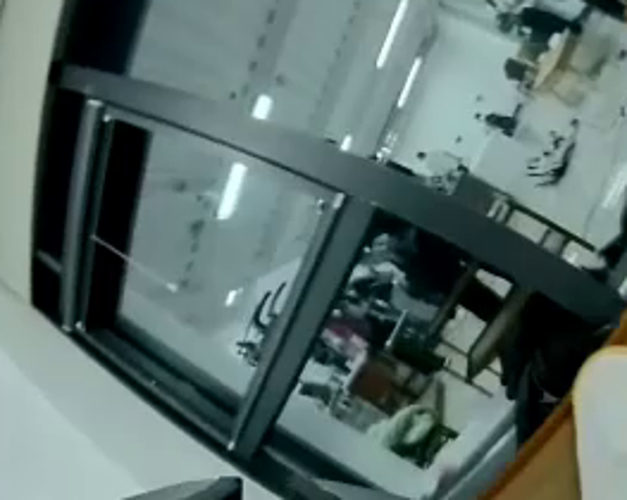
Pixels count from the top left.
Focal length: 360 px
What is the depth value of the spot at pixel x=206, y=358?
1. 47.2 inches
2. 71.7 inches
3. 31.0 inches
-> 1
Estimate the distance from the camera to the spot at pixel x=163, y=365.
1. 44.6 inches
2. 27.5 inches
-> 1
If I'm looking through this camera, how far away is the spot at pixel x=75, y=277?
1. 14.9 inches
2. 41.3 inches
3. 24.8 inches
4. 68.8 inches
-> 2
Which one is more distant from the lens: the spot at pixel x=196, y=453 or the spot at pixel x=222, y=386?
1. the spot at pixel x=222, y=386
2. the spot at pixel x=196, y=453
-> 1
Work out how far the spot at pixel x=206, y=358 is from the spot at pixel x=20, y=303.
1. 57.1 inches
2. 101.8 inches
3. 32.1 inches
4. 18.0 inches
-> 3
